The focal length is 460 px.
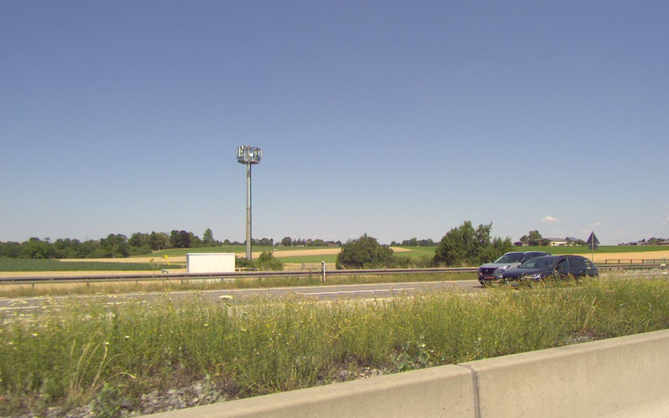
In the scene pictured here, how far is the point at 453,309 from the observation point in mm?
3964

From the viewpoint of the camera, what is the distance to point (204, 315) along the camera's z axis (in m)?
3.91

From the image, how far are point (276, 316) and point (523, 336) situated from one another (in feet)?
6.68

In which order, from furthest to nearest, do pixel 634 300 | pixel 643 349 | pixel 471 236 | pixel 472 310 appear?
pixel 471 236, pixel 634 300, pixel 472 310, pixel 643 349

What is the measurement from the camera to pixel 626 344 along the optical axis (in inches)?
126

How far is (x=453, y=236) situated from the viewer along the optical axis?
60.6m

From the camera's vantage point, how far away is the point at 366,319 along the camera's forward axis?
3664 mm

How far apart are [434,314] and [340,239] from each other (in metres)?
74.5

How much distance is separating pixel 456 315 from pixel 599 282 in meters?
3.63

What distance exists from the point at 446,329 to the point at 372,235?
74.2m

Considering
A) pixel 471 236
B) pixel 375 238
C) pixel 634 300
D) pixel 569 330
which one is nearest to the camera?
pixel 569 330

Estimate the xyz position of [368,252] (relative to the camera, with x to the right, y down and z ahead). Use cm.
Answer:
(563, 694, 7495)

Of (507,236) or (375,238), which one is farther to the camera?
(375,238)

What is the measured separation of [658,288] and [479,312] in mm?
3601

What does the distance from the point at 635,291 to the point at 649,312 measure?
1302 millimetres

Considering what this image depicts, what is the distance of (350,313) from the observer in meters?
3.95

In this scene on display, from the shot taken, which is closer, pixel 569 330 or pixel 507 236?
pixel 569 330

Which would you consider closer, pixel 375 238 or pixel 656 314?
pixel 656 314

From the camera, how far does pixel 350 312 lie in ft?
13.7

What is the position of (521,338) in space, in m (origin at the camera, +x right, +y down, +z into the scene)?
(1.61, 1.07, 3.87)

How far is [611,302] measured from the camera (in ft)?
19.4

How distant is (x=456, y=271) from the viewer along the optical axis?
30739 millimetres

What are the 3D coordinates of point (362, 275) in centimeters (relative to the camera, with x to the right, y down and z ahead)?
(163, 377, 2667)
